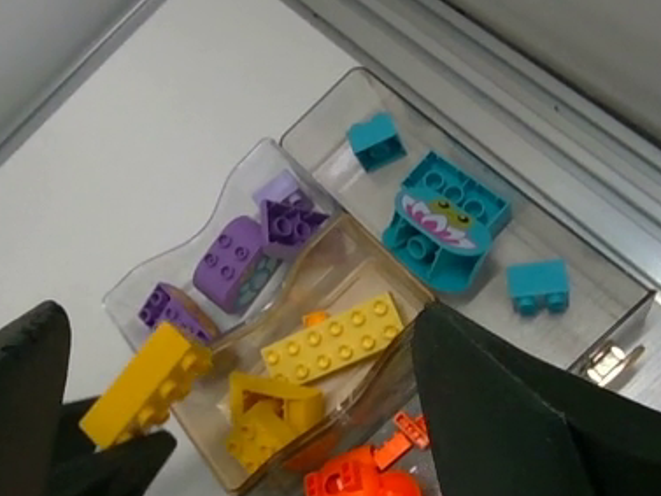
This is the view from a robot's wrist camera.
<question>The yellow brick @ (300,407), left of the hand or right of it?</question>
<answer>right</answer>
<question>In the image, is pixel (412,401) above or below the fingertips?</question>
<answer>below</answer>
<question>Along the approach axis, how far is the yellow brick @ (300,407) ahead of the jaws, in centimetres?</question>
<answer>10.7 cm</answer>
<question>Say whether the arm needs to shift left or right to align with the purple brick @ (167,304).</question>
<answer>left</answer>
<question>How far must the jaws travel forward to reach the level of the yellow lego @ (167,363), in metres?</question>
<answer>0.078 m</answer>
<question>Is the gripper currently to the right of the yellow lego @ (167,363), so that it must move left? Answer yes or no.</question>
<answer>yes</answer>
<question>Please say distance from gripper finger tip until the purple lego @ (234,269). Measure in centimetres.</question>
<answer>30.8 cm</answer>
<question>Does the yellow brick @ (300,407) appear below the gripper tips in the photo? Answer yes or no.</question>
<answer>yes</answer>
